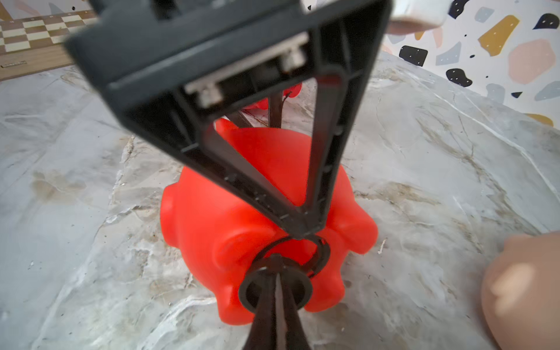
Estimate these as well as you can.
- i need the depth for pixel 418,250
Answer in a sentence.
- From the lens, pixel 418,250 is about 183 millimetres away.
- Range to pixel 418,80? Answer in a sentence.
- Pixel 418,80 lies at roughly 380 millimetres from the camera.
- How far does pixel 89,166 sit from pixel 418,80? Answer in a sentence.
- As the crow flies, pixel 418,80 to pixel 89,166 is 529 millimetres.
